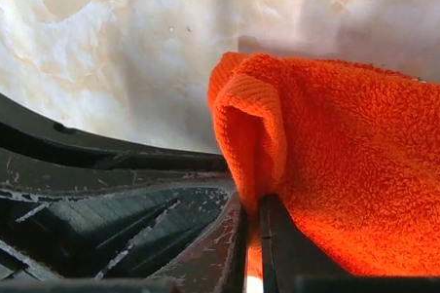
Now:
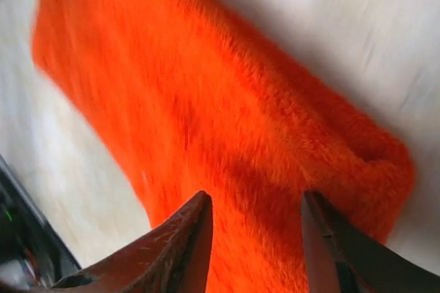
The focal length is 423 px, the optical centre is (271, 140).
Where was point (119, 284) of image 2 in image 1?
on the gripper
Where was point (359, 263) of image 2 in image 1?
on the gripper
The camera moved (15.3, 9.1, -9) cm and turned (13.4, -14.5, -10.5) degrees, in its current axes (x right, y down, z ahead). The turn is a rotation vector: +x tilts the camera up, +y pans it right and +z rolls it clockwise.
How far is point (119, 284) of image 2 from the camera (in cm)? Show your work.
In image 1: it moves with the camera, so can't triangulate
Depth by eye ≈ 7.0 cm
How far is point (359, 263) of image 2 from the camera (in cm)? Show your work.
In image 1: it moves with the camera, so can't triangulate
Depth by eye ≈ 8.3 cm
